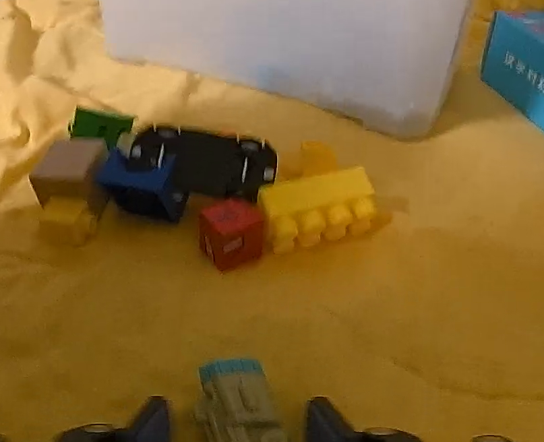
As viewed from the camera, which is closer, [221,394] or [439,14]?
[221,394]

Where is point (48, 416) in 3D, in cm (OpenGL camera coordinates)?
(-7.7, -6.6, -15.2)

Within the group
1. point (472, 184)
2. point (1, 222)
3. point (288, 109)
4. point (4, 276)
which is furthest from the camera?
point (288, 109)

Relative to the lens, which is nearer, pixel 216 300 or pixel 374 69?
pixel 216 300

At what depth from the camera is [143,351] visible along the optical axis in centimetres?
17.5

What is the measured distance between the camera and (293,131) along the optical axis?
0.282 meters

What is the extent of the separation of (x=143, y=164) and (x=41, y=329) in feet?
0.266

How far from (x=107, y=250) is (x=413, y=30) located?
0.186 meters

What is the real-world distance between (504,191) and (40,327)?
0.237m

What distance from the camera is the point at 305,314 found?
0.623ft

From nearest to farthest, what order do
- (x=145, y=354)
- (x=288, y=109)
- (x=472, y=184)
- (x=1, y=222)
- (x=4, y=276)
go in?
1. (x=145, y=354)
2. (x=4, y=276)
3. (x=1, y=222)
4. (x=472, y=184)
5. (x=288, y=109)

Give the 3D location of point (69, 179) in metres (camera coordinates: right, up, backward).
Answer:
(-0.088, 0.020, -0.208)

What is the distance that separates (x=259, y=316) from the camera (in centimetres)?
18.9

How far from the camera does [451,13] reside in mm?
230

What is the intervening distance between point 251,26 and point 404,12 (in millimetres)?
92

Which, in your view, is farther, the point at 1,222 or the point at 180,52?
the point at 180,52

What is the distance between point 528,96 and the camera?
0.327 m

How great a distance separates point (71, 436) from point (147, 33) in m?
0.297

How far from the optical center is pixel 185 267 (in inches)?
8.10

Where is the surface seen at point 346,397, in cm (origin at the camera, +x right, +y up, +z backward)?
(2.6, -6.0, -16.5)

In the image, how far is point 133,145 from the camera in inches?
8.49

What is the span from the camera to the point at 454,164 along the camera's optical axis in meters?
0.271

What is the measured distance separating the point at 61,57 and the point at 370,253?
27.7 centimetres
